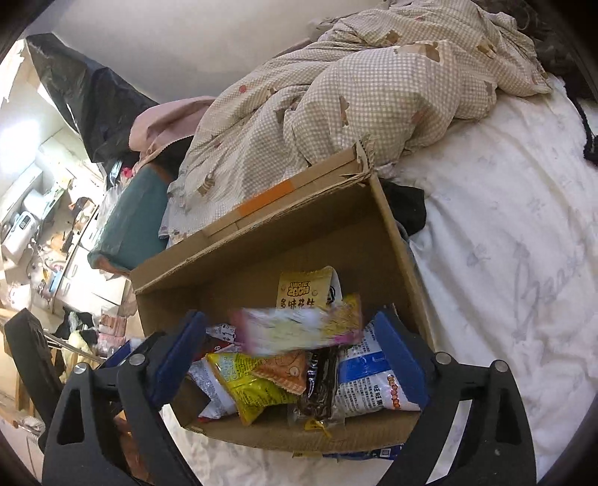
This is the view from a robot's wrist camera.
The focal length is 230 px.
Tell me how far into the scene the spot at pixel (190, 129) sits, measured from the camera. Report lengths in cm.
80.2cm
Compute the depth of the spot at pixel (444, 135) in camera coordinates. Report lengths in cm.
27.7cm
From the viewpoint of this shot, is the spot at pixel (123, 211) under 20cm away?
No
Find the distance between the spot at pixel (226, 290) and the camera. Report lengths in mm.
291mm
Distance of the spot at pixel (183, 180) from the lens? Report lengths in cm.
70.7cm
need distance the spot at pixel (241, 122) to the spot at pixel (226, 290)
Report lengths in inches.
16.8in
